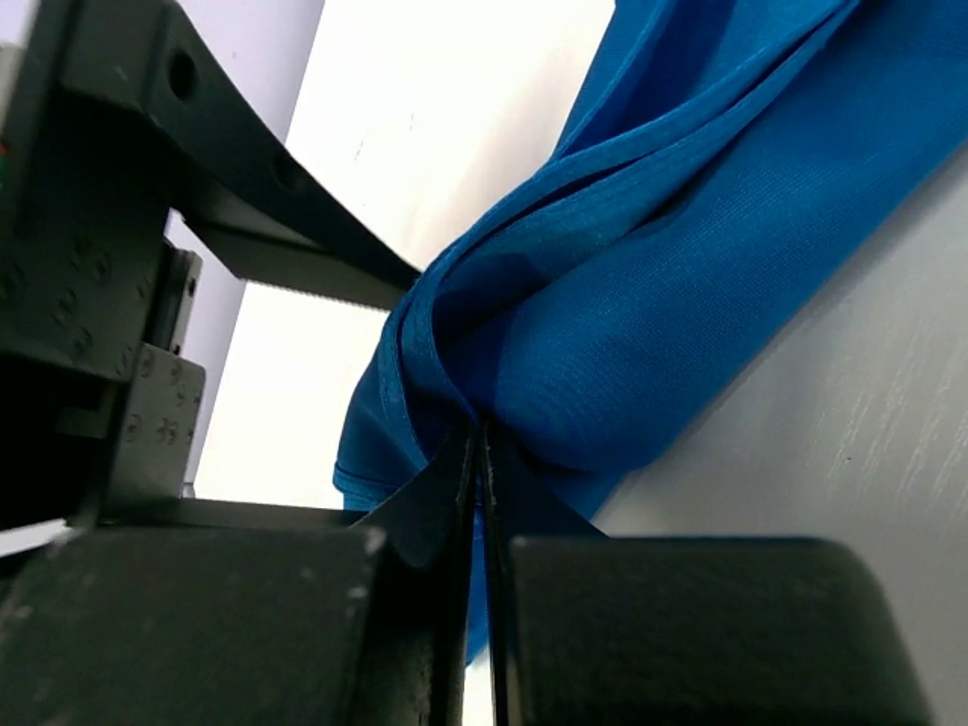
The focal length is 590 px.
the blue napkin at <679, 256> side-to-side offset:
3.9 centimeters right
